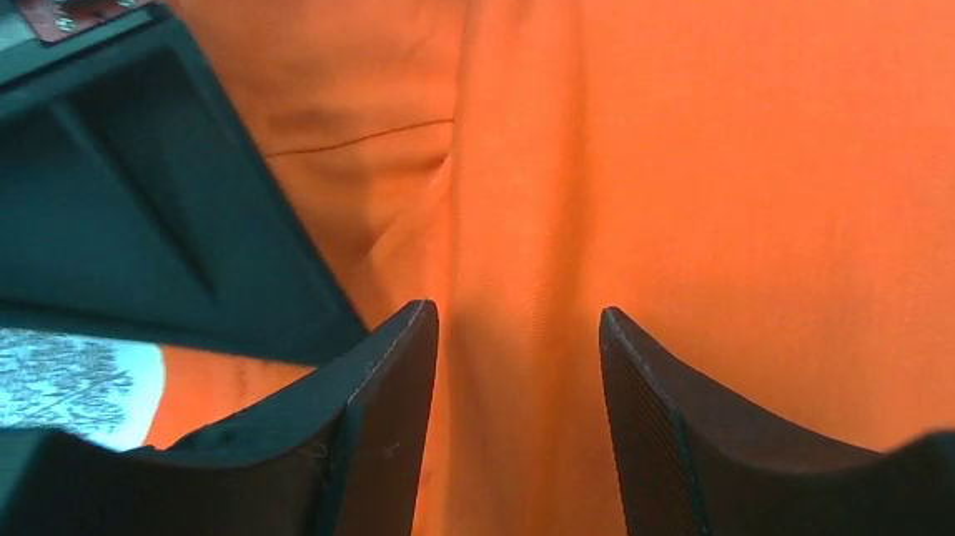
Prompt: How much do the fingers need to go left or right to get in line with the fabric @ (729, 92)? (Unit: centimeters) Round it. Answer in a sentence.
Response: Laterally, the fabric @ (729, 92) lies away from the gripper tips by 5 centimeters right.

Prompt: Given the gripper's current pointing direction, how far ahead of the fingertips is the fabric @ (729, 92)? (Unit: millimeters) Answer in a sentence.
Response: The remaining forward travel before the fingers are even with the fabric @ (729, 92) is 44 millimeters.

